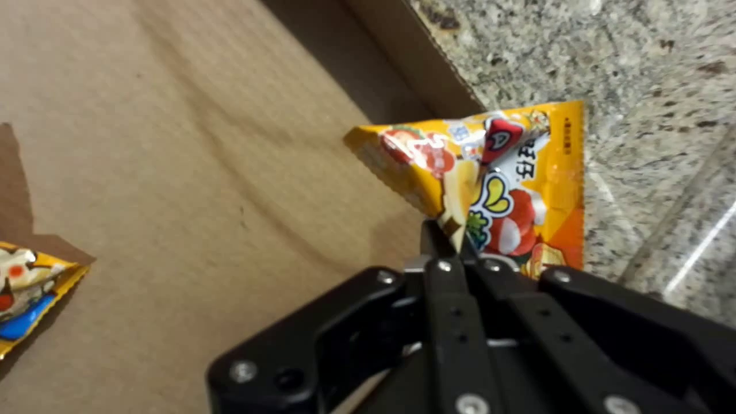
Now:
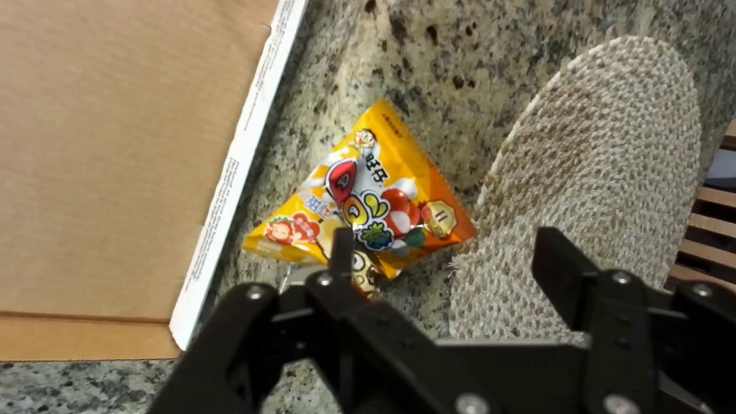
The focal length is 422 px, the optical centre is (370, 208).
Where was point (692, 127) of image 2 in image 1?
out of view
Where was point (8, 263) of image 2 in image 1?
out of view
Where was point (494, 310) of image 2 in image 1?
out of view
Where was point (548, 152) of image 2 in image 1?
out of view
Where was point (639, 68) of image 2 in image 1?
out of view
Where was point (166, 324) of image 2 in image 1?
out of view
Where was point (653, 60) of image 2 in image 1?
out of view
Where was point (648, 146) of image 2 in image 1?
out of view
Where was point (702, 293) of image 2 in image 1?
on the gripper
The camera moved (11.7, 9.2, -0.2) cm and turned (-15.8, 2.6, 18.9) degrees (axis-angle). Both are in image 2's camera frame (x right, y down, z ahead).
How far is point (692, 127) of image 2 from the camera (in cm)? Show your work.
Match in image 1: out of view, so can't triangulate
Depth ≈ 43.9 cm
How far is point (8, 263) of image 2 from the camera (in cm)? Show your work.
Match in image 1: out of view, so can't triangulate
Depth ≈ 25.8 cm
